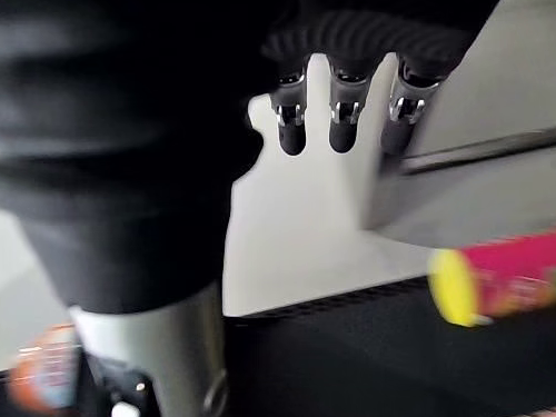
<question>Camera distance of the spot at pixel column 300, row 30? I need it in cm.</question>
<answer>6.2 centimeters</answer>
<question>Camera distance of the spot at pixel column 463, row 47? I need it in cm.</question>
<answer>7.5 centimeters</answer>
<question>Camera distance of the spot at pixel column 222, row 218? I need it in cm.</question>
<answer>7.3 centimeters</answer>
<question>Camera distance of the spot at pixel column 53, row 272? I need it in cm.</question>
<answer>6.8 centimeters</answer>
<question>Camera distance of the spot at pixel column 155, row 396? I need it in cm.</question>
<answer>8.2 centimeters</answer>
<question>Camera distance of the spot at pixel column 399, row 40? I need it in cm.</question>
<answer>7.0 centimeters</answer>
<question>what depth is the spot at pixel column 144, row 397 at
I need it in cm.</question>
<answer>8.1 centimeters</answer>
